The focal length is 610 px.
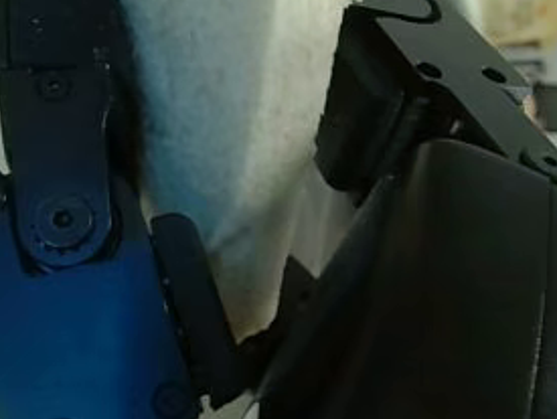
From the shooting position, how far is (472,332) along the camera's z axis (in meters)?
0.06

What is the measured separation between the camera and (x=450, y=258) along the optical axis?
0.07m

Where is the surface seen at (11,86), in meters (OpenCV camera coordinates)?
(-0.032, -0.015, 0.073)

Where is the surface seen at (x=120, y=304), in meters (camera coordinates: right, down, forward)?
(-0.019, 0.011, 0.071)

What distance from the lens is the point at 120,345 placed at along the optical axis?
0.07 meters

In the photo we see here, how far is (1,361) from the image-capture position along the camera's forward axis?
6.7 centimetres

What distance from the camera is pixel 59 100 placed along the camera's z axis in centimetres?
7.4

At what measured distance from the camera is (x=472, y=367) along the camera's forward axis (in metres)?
0.06

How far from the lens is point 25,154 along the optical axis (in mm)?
72

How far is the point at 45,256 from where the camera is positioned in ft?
0.23

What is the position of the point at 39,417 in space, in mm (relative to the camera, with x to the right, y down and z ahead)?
(-28, 24, 67)

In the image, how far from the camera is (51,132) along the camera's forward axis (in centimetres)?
7.3
